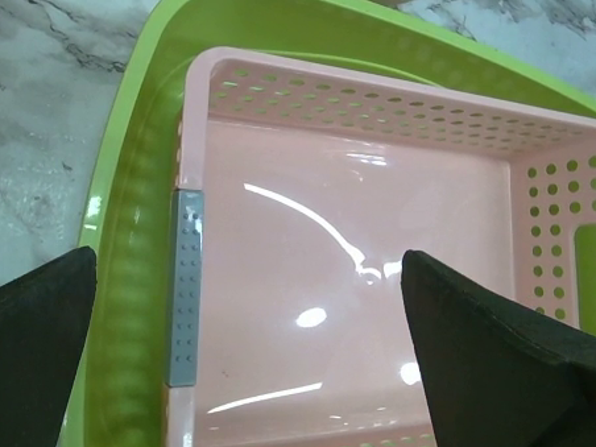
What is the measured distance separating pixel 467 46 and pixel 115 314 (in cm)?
25.0

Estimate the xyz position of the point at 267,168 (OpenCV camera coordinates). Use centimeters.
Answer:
(-2.0, -3.5, 32.2)

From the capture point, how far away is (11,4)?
262 millimetres

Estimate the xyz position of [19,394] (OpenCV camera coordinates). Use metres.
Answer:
(-0.056, 0.035, 0.103)

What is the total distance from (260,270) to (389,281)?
0.10m

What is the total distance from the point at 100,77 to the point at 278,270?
0.15 meters

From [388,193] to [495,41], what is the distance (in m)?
0.17

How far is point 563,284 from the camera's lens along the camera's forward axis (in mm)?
378

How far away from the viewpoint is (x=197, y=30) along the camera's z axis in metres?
0.25

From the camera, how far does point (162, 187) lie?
11.31 inches

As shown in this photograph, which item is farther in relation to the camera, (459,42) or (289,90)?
(459,42)

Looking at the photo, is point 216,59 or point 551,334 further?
point 216,59

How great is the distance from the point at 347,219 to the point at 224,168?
9.0 centimetres

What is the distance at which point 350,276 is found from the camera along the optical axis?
34.4cm

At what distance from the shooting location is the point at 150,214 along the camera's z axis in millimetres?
284

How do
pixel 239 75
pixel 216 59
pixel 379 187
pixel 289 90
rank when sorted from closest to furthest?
pixel 216 59
pixel 239 75
pixel 289 90
pixel 379 187

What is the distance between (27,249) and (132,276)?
55mm

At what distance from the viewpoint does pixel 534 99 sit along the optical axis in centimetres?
34.3

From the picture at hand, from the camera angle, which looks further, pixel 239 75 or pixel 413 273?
pixel 239 75

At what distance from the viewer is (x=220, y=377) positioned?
300 mm

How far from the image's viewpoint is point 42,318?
113 mm

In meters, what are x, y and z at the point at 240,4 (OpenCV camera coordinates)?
(-0.028, -0.108, 0.249)

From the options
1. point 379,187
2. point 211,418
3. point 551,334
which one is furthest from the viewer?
point 379,187
